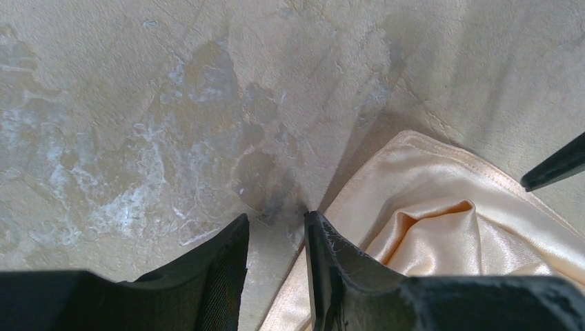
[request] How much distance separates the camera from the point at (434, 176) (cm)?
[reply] 16.0cm.
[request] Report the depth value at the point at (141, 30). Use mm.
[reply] 126mm.
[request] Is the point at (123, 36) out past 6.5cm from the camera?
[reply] Yep.
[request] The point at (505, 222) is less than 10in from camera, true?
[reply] Yep.
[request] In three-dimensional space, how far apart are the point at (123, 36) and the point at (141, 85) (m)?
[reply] 0.021m.
